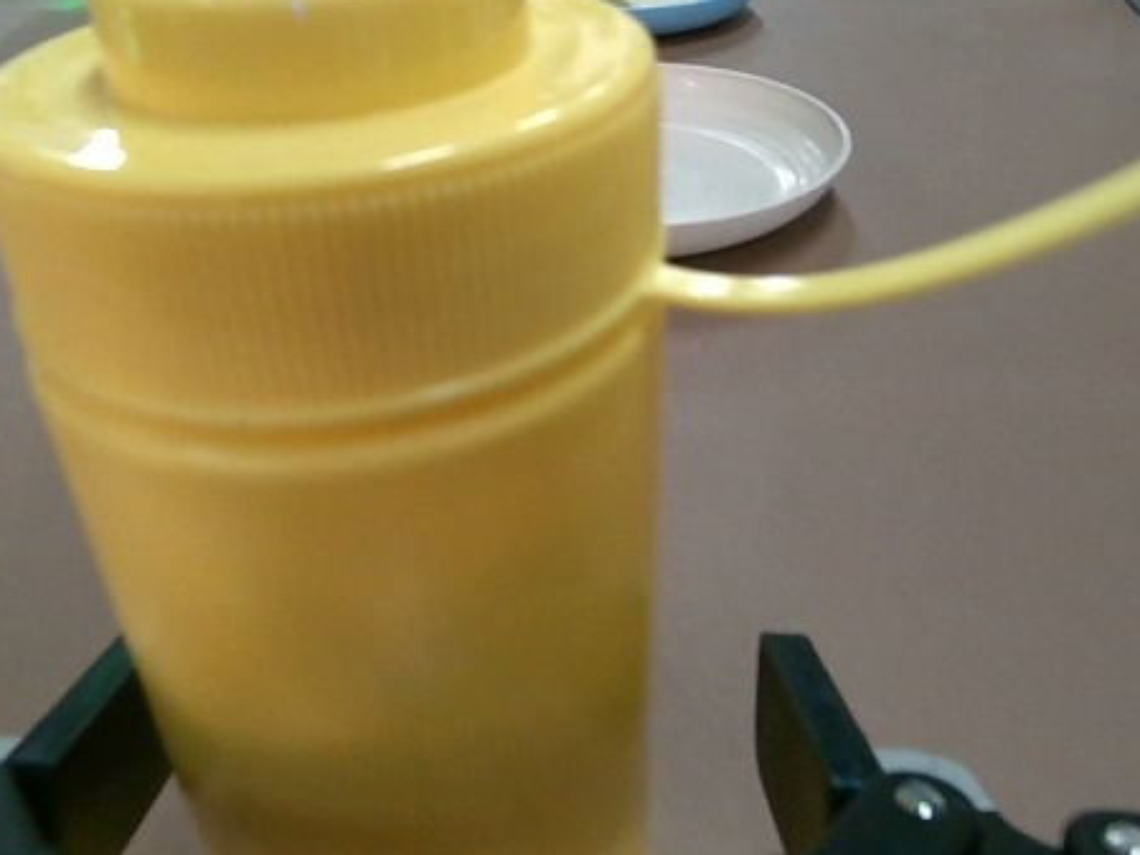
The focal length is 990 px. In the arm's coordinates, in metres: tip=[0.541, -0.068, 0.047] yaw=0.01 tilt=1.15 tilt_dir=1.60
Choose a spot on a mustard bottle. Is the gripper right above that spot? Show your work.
Mustard bottle: pixel (323, 204)
Going straight down, the gripper lands at: (501, 835)
Offset right in the image ≈ 0.000 m
Offset up in the image ≈ -0.044 m (measured in the arm's xy plane; from this camera angle, the point appears above the landing spot)
Image right, in the arm's axes = (cos(yaw), sin(yaw)) = (cos(0.01), sin(0.01)) = (1.000, 0.010)
Image up, in the arm's axes = (-sin(yaw), cos(yaw)) = (-0.010, 1.000)
Move = offset right × image right + offset up × image up = 0.000 × (1.000, 0.010) + (-0.044) × (-0.010, 1.000) = (0.000, -0.044) m
Goal = tip + move = (0.541, -0.068) + (0.000, -0.044) = (0.541, -0.112) m
Length of the move = √(0.000² + (-0.044)²) = 0.044 m
Lined up (within 0.02 m)? 0.044 ≥ 0.02, so no
